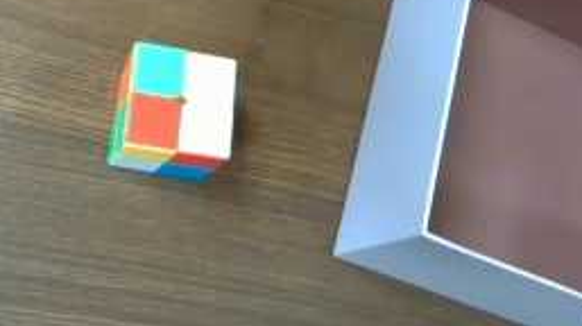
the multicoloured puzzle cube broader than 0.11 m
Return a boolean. False
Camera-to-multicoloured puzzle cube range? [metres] 0.338 m
